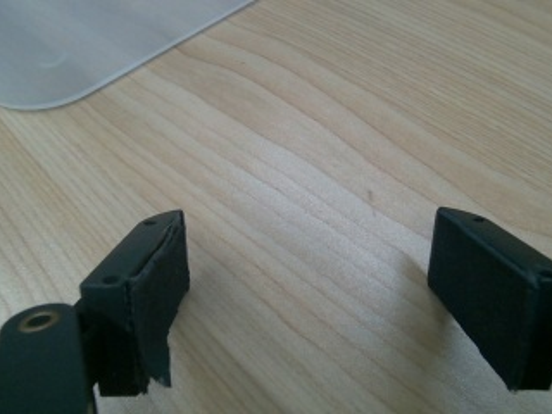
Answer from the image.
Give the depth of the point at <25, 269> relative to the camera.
10.8 cm.
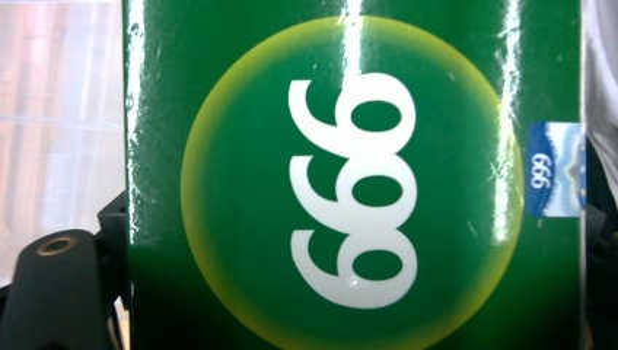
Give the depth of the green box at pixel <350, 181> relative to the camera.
6.3 cm.
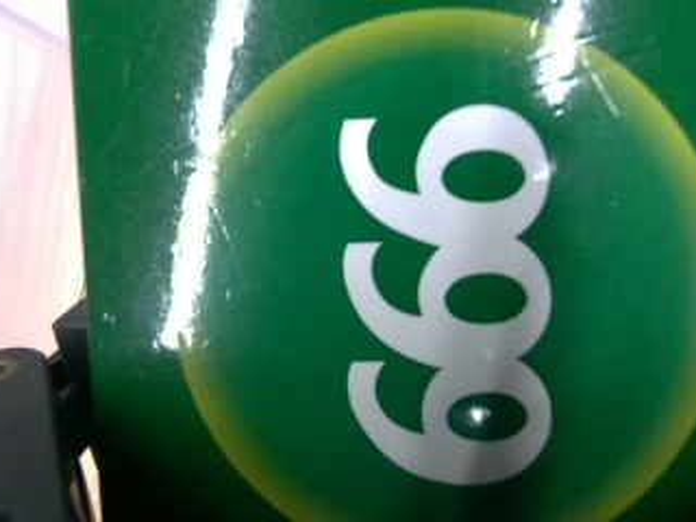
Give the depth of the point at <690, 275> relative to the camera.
5.8 cm.
